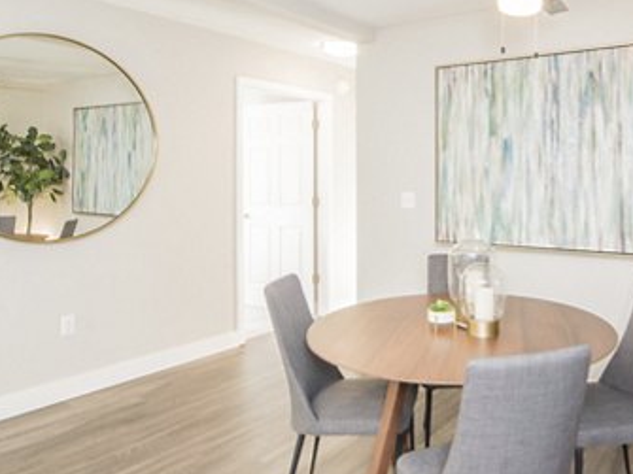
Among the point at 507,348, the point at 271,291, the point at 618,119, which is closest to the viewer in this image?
the point at 507,348

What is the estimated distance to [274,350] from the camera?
4736 millimetres

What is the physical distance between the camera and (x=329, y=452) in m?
2.89

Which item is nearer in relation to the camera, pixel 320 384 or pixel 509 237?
pixel 320 384

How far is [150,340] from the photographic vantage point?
14.2ft

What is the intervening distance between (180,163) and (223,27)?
1073 millimetres

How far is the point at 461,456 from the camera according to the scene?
1.43 metres

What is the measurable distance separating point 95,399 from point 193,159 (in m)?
1.77

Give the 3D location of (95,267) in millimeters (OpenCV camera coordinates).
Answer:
(-1377, 193, 4036)

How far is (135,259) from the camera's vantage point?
13.9 ft

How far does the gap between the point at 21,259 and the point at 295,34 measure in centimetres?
249

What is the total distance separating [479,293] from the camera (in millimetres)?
2095

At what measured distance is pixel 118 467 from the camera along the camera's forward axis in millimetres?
2890

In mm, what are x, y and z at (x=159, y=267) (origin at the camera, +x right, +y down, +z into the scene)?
(-1071, 213, 4372)

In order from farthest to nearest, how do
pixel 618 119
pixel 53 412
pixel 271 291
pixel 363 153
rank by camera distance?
pixel 363 153, pixel 53 412, pixel 618 119, pixel 271 291

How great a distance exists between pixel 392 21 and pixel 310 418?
289 cm

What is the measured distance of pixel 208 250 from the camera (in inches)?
185

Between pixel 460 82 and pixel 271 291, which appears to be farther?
pixel 460 82

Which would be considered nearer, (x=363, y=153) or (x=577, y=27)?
(x=577, y=27)

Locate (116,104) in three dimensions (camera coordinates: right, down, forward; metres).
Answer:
(-1.26, -0.86, 4.08)

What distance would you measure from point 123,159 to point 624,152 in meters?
3.14

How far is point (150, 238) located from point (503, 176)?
2.44m

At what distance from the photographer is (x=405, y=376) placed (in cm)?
173
